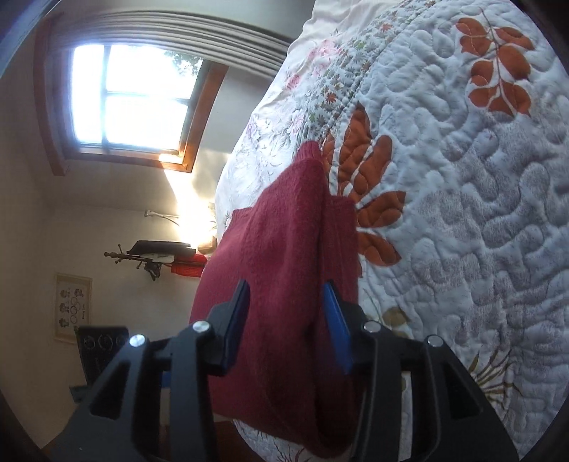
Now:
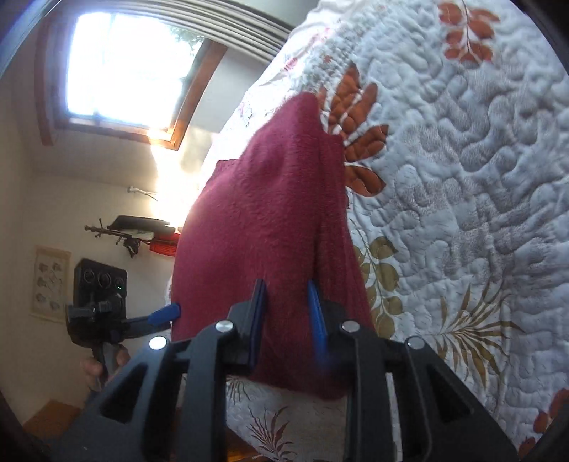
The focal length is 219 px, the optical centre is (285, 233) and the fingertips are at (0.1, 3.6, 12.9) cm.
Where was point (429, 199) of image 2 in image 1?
[446, 276]
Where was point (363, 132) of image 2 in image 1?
[377, 195]
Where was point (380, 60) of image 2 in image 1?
[393, 105]
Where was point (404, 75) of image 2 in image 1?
[422, 125]
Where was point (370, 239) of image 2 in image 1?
[384, 308]
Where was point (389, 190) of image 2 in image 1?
[404, 263]
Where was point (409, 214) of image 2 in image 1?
[424, 289]
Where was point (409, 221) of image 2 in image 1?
[424, 295]
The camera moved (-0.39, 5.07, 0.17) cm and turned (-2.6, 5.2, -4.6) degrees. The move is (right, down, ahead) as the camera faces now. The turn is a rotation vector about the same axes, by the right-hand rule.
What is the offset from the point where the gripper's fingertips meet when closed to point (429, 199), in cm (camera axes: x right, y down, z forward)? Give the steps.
Same point in image 1: (446, 276)
Lens distortion: too large to triangulate
Estimated depth ≈ 11.3 cm
Right of the camera ≈ 8.9 cm
Down from the camera ≈ -2.1 cm
Offset = (right, down, depth) − fingertips = (8.9, -2.1, 11.3) − (0.1, 3.6, 12.9) = (8.8, -5.7, -1.6) cm
Would closing now pinch that exact spot? no
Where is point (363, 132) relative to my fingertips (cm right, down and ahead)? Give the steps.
Same point in image 1: (377, 195)
Lens distortion: too large to triangulate
Estimated depth ≈ 15.6 cm
Right of the camera ≈ 6.3 cm
Down from the camera ≈ -8.2 cm
Offset = (right, down, depth) − fingertips = (6.3, -8.2, 15.6) − (0.1, 3.6, 12.9) = (6.2, -11.8, 2.7) cm
Would closing now pinch that exact spot? no
